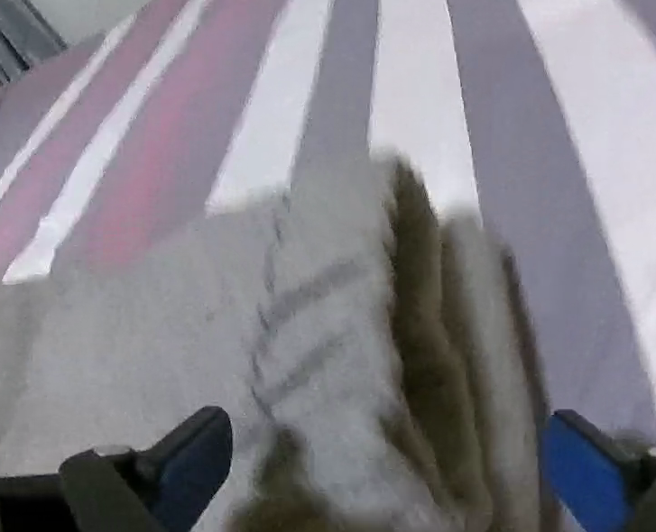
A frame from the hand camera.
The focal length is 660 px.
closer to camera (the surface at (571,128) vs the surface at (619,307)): The surface at (619,307).
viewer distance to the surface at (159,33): 80.5 cm.
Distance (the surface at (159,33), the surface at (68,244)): 44.4 cm.
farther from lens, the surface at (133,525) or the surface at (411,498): The surface at (411,498).
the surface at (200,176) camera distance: 42.8 cm.
